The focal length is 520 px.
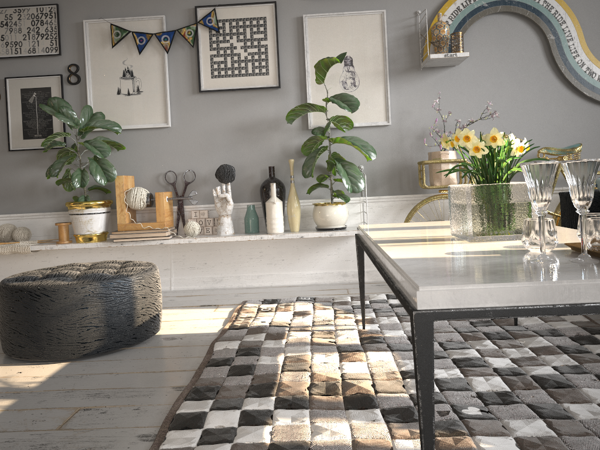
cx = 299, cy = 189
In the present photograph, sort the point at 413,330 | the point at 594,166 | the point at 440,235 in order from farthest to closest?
the point at 440,235
the point at 594,166
the point at 413,330

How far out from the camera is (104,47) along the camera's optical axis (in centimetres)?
369

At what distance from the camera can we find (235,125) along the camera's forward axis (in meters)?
3.69

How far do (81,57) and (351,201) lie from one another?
2.20 meters

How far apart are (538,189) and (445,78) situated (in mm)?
2645

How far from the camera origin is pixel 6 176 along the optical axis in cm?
375

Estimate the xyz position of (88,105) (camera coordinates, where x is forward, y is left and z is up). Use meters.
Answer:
(3.47, 1.41, 0.56)

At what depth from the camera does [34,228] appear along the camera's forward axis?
374cm

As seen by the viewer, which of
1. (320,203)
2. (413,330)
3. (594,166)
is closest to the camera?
(413,330)

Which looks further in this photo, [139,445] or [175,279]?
[175,279]

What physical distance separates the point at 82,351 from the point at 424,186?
223 centimetres

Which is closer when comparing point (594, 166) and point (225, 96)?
point (594, 166)

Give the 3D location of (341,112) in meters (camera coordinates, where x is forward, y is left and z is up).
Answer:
(3.64, -0.29, 0.54)

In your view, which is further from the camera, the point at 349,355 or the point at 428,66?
the point at 428,66

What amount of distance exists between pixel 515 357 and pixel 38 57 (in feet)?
11.8

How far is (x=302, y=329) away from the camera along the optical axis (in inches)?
96.8

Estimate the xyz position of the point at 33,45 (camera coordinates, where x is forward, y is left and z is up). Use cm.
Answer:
(371, 191, 103)

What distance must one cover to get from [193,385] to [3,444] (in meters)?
0.59

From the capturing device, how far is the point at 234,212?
369 cm

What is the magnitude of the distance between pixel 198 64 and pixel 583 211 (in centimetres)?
300

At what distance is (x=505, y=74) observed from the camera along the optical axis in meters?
3.62

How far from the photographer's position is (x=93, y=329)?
222 cm

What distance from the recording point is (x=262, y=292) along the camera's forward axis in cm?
345
